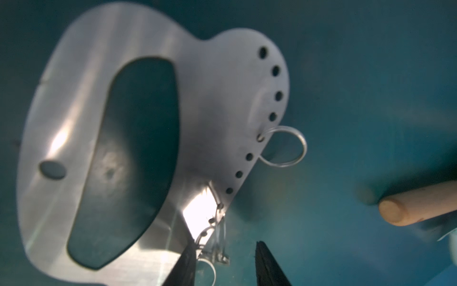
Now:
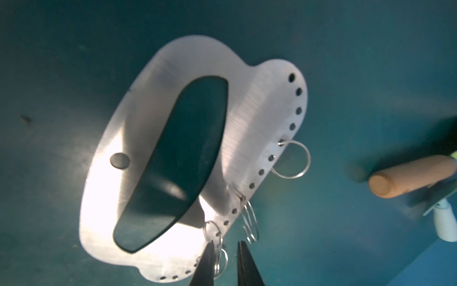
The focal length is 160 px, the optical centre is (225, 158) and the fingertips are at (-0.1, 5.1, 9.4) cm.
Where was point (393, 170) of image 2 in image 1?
[406, 196]
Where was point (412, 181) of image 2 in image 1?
[427, 209]
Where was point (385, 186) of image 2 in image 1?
[397, 213]
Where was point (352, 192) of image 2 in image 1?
[360, 215]
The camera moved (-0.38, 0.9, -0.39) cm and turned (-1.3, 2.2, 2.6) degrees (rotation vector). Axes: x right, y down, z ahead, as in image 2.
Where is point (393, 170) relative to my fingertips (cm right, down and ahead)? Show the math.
Match in image 1: (406, 196)
Lens distortion: small, but non-square pixels can throw off triangulation
Estimated depth ≈ 14.0 cm
Right of the camera ≈ 14.8 cm
Down from the camera ≈ 0.9 cm
From the fingertips = (right, down, depth) − fingertips = (14.8, 0.9, 14.0) − (-0.1, 5.1, 9.4) = (14.9, -4.2, 4.6) cm
Is that point where the fingertips would close? no
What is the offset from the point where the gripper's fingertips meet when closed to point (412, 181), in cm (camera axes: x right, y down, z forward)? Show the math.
Match in image 1: (427, 209)
Lens distortion: small, but non-square pixels can throw off triangulation
Estimated depth ≈ 13.7 cm
Right of the camera ≈ 16.1 cm
Down from the camera ≈ 1.7 cm
From the fingertips = (right, down, depth) − fingertips = (16.1, 1.7, 13.7) − (-0.1, 5.1, 9.4) = (16.2, -3.4, 4.3) cm
Is that point where the fingertips would close? no
